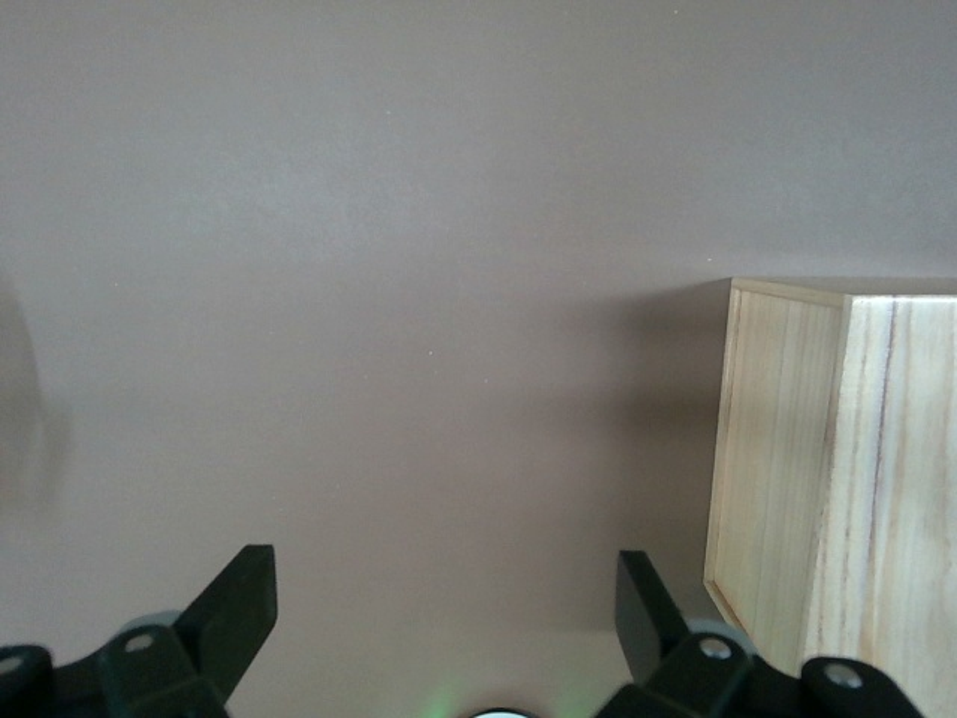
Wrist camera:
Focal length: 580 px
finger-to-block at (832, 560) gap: 378 millimeters
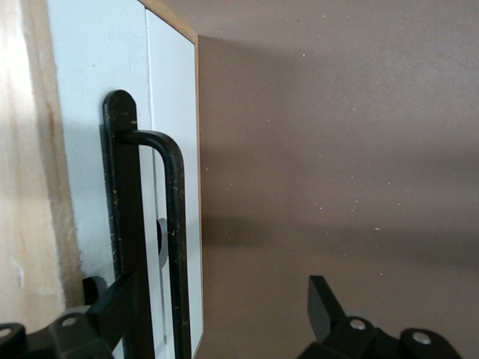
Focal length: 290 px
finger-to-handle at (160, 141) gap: 90 millimeters
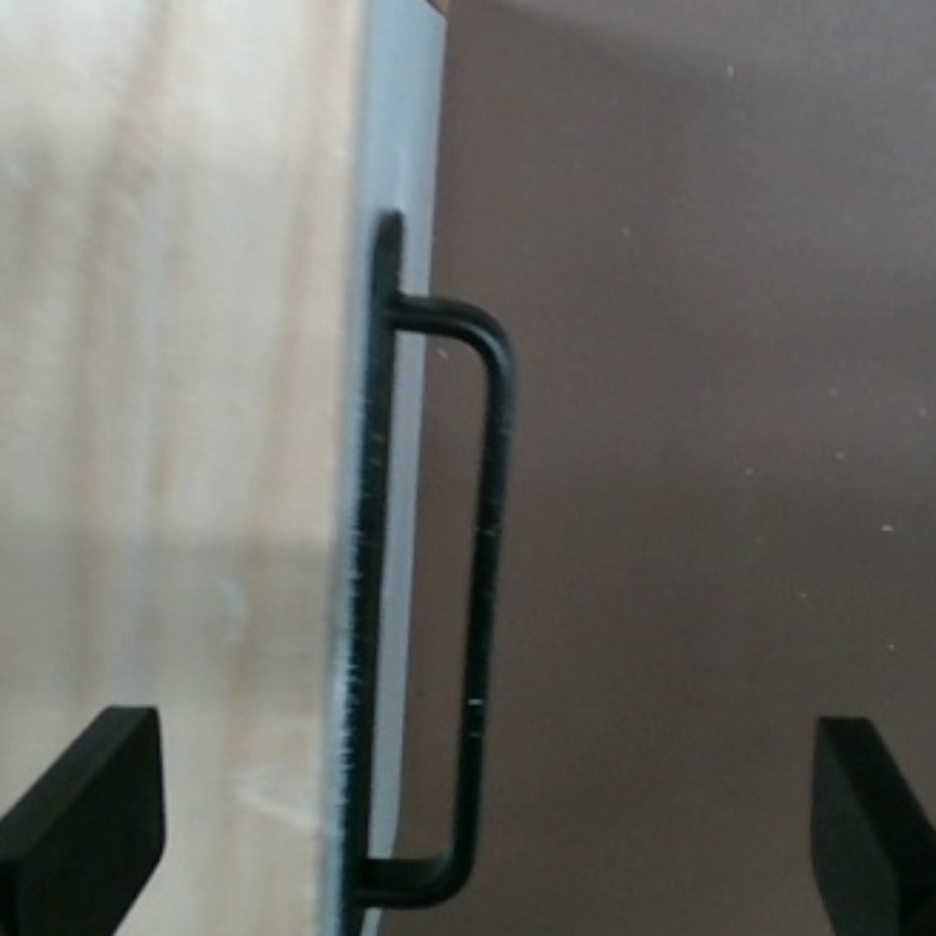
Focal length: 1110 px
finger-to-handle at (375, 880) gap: 149 millimeters
